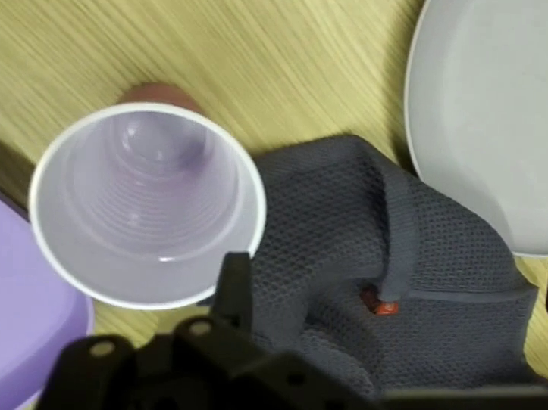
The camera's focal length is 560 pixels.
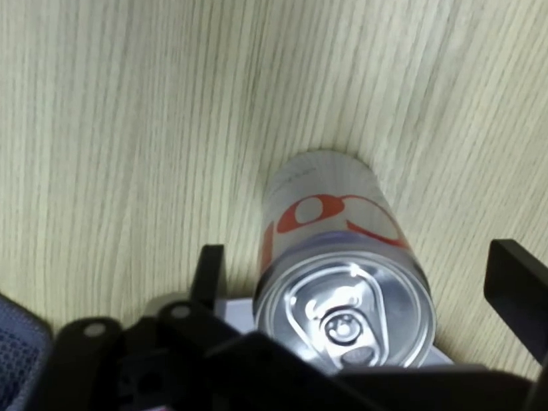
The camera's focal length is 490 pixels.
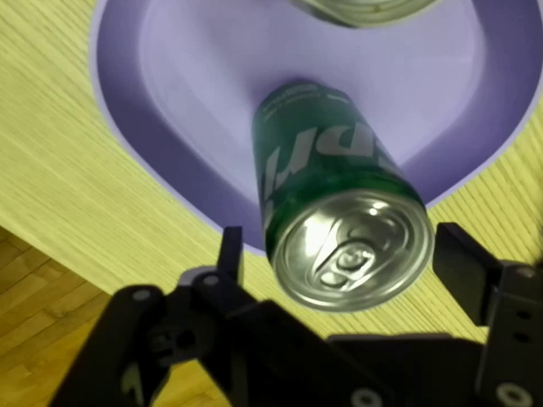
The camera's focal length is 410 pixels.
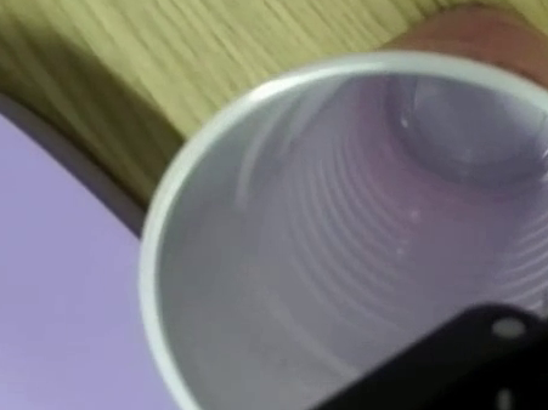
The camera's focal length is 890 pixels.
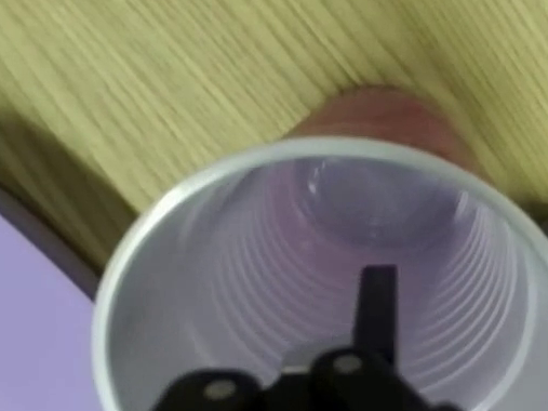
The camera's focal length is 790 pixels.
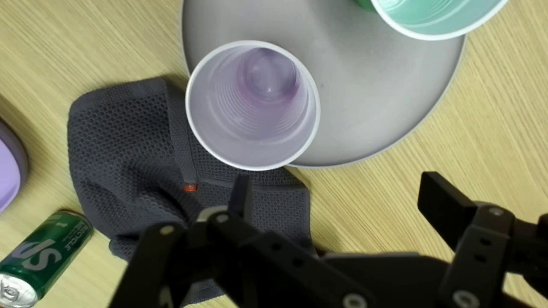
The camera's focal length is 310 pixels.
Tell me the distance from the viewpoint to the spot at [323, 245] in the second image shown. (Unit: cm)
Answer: 14.8 centimetres
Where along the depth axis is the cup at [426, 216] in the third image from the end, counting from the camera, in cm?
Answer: 24.0 centimetres
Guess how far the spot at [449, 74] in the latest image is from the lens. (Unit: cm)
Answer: 30.5 centimetres
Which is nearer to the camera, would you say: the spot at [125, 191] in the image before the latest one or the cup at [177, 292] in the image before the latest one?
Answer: the cup at [177, 292] in the image before the latest one
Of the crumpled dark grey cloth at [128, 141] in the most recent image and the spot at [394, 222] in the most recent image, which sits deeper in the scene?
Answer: the spot at [394, 222] in the most recent image
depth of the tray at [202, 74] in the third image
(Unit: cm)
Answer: 21.1 centimetres
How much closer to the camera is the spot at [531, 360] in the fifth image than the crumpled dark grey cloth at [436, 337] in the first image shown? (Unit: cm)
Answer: 24.6 centimetres
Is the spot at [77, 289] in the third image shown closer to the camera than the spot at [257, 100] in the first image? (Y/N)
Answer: N
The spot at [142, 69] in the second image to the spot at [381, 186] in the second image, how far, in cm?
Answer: 12.9 centimetres
